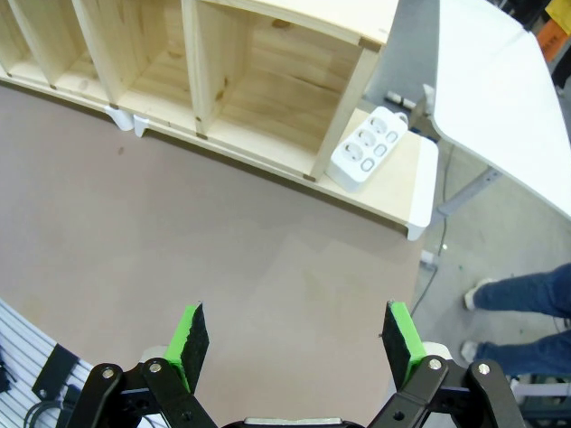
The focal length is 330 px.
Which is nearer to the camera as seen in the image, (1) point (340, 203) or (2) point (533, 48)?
(1) point (340, 203)

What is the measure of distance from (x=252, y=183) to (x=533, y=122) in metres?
0.947

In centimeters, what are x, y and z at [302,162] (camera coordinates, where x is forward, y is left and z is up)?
(52.7, -2.7, 8.4)

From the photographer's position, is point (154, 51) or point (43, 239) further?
point (154, 51)

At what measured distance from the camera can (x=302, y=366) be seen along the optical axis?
1.524 feet

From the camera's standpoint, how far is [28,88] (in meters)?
0.585

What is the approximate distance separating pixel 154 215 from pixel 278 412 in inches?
14.72

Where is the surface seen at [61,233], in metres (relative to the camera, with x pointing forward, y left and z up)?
(0.481, 0.392, -0.032)

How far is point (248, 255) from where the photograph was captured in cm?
52.0

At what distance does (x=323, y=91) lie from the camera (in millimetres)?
579

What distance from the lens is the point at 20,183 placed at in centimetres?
49.9

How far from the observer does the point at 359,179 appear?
50.1cm

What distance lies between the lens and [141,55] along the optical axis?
0.520 metres

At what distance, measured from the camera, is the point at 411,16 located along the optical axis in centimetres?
246.8

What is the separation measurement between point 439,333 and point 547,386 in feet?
2.289

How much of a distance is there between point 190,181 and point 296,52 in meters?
0.290

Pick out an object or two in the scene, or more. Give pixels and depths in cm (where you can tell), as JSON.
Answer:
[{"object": "white power strip", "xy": [367, 157], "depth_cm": 51.9}, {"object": "cable", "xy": [444, 221]}]

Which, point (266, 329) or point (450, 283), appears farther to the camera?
point (450, 283)
